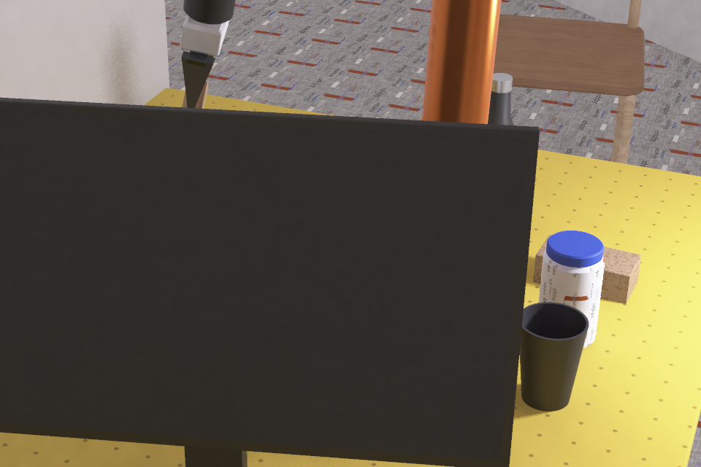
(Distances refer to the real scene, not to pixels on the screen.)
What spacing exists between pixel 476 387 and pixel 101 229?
1.167 ft

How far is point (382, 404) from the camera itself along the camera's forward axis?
3.946 feet

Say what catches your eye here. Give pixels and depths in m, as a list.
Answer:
- cup [550, 356]: 1.484 m

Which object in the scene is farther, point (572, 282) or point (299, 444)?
point (572, 282)

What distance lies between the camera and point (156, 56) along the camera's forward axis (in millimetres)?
2283

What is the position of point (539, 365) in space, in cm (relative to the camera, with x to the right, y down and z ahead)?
(21.1, 14.8, 149.7)

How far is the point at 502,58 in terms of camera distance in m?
3.226

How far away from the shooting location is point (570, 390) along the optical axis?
152.9 cm

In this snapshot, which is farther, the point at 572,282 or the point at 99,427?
the point at 572,282

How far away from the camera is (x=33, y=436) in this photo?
147.8cm

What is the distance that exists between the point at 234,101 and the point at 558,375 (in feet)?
3.212

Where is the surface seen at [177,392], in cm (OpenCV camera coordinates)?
(-15.8, 14.6, 122.0)

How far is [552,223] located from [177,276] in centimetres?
88.5

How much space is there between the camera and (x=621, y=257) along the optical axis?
5.766ft

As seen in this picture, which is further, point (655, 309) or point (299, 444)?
point (655, 309)

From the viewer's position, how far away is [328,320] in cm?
116.5

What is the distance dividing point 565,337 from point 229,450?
1.537 ft

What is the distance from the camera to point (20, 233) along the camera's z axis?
1154mm
